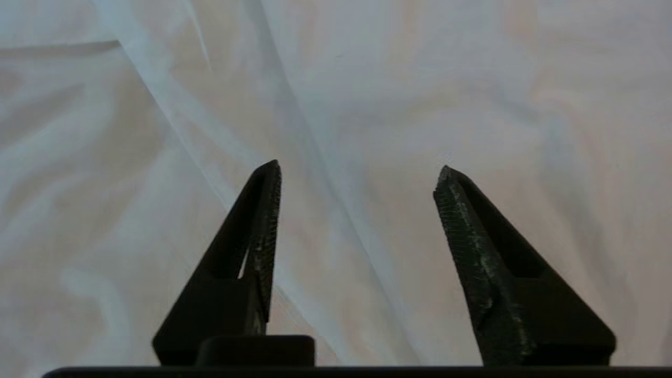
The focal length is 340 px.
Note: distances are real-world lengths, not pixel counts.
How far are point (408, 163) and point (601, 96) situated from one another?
162mm

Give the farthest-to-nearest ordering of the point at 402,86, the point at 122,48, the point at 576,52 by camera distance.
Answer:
1. the point at 576,52
2. the point at 402,86
3. the point at 122,48

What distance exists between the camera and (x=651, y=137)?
0.811ft

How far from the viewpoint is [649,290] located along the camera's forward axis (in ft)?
0.778

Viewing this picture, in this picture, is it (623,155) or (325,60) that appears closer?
(325,60)

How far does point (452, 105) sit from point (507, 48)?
0.059 m

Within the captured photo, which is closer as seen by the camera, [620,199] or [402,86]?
[402,86]

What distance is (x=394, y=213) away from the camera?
7.16 inches

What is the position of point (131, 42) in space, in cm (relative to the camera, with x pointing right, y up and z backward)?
(-8.7, 6.3, -14.2)

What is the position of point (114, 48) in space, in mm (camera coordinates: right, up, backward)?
(-94, 60, -141)

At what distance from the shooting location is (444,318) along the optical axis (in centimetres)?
19.2

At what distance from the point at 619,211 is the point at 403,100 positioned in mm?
181

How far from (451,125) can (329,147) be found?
0.076 meters

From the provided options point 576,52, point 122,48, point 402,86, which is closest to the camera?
point 122,48

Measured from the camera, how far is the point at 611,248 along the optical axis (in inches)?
9.10

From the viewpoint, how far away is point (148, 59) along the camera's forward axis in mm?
145

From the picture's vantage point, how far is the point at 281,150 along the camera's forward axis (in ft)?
0.534

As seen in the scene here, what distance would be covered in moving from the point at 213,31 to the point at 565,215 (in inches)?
9.28

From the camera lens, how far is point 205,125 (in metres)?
0.157

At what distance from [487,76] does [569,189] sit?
0.095 m

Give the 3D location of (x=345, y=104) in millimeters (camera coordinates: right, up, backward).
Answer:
(4, 44, -173)

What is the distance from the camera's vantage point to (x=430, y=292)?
0.619 feet

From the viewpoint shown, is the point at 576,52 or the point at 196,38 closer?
the point at 196,38
